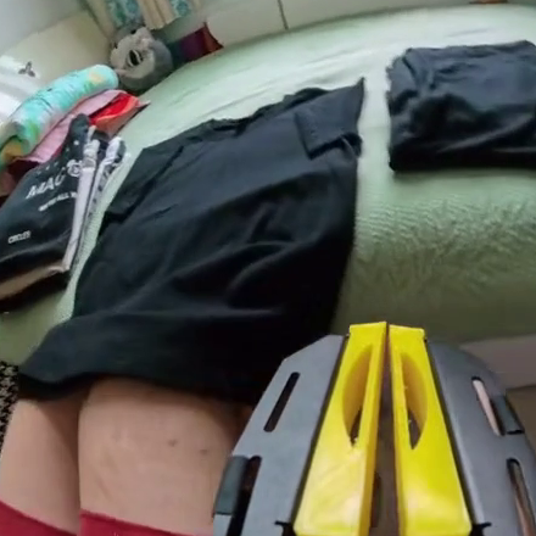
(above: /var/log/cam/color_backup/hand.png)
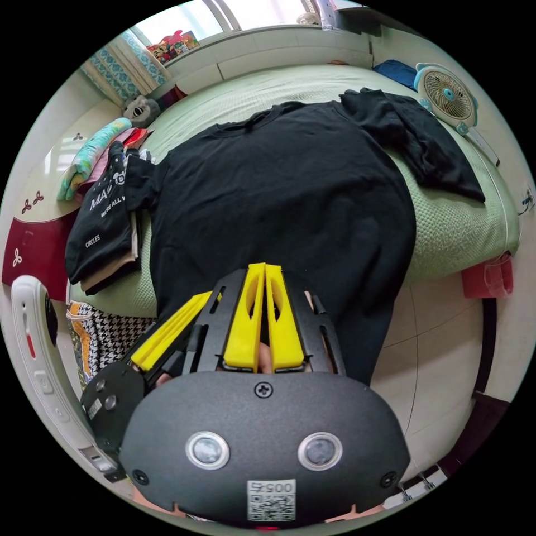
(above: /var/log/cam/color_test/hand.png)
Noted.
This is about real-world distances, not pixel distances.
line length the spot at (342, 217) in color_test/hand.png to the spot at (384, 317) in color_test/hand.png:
15.2 cm.
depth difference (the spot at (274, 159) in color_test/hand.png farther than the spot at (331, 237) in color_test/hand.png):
5.8 cm.
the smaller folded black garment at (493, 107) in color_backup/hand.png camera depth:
36.0 cm.
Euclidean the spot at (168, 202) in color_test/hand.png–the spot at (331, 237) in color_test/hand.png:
37.0 cm.
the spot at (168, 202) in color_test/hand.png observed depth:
30.9 cm.
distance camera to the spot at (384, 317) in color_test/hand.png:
17.7 cm.
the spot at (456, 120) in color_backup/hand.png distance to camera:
36.4 cm.
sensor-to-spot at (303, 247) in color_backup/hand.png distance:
37.3 cm.
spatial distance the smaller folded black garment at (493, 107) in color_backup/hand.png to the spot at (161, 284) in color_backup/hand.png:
49.1 cm.
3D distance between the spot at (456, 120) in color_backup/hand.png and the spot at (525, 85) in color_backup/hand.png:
18.2 cm.
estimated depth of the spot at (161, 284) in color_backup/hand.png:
46.3 cm.
